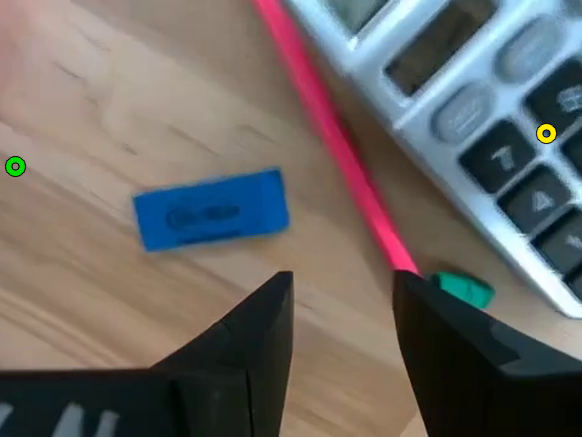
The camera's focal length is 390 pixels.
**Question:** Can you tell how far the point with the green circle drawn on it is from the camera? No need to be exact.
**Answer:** About 14 cm.

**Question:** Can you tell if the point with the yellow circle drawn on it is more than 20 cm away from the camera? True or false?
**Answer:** False.

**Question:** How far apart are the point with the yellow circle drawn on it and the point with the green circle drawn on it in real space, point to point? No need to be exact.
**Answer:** About 17 cm.

